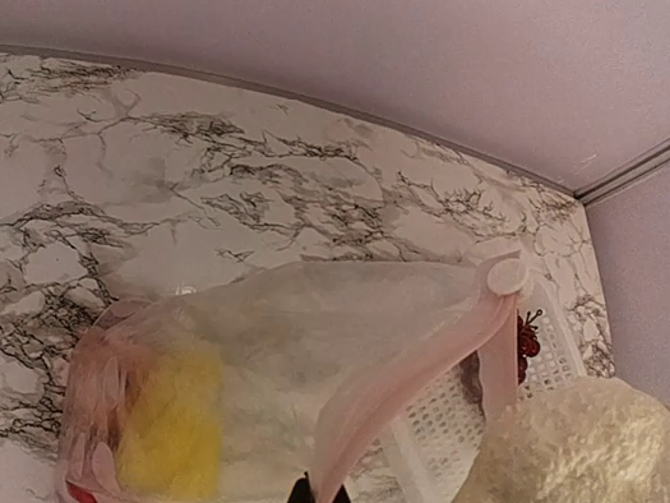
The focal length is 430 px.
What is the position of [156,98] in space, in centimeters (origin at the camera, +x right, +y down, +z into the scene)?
(-19.4, -17.0, 42.7)

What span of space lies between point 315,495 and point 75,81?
0.481 m

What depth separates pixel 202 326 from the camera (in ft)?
1.197

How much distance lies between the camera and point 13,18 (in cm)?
34.6

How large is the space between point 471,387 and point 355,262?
0.203 meters

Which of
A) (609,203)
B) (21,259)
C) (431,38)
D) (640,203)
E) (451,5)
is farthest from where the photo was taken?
(609,203)

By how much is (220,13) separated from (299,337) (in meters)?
0.351

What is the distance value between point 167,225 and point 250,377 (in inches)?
6.35

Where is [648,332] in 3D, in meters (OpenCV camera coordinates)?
(0.565, 0.137, 0.624)

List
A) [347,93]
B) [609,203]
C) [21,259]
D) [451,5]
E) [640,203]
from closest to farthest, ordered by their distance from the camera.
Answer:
1. [21,259]
2. [451,5]
3. [347,93]
4. [640,203]
5. [609,203]

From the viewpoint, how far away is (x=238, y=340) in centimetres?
37.7

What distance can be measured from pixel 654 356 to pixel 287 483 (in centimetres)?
66.2

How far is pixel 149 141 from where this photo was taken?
40.6cm

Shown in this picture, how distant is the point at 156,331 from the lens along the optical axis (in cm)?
33.6

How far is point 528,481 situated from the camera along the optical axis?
0.085 metres

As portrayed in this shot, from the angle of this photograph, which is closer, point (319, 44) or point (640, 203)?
point (319, 44)

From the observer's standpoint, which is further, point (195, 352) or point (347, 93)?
point (347, 93)

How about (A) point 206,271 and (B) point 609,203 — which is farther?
(B) point 609,203

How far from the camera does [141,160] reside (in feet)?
1.295

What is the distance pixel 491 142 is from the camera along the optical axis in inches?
25.40

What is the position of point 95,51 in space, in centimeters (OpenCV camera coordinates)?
(-27.4, -23.6, 41.0)

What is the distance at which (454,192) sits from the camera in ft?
1.917

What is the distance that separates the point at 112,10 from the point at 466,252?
519 mm
